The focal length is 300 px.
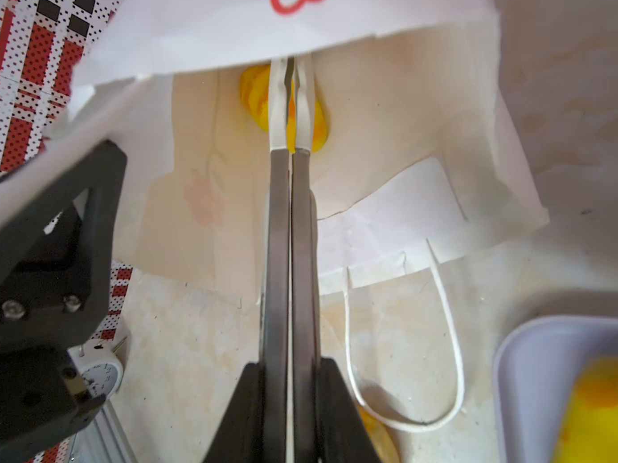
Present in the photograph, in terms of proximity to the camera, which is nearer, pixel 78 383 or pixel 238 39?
pixel 238 39

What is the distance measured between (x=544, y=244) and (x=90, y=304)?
22.9 centimetres

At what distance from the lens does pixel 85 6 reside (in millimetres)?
368

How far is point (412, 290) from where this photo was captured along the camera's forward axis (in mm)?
212

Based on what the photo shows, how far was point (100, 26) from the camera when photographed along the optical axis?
388 mm

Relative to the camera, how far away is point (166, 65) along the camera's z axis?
71 millimetres

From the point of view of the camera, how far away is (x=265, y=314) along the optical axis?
9.5 centimetres

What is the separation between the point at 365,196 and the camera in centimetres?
23.6

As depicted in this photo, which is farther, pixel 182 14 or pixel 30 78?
pixel 30 78

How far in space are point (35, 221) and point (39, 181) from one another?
1.3cm

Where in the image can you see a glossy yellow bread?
[253,95]

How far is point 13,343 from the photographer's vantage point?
0.101 m

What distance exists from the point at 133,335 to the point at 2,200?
0.420 m

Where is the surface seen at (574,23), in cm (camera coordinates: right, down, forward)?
(14.9, -11.1, 17.6)

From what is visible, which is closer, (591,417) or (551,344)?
(591,417)

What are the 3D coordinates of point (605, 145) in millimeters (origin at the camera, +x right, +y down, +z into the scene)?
(151, -42, 165)

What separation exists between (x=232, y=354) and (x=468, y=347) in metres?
0.216

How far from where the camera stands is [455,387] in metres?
0.193
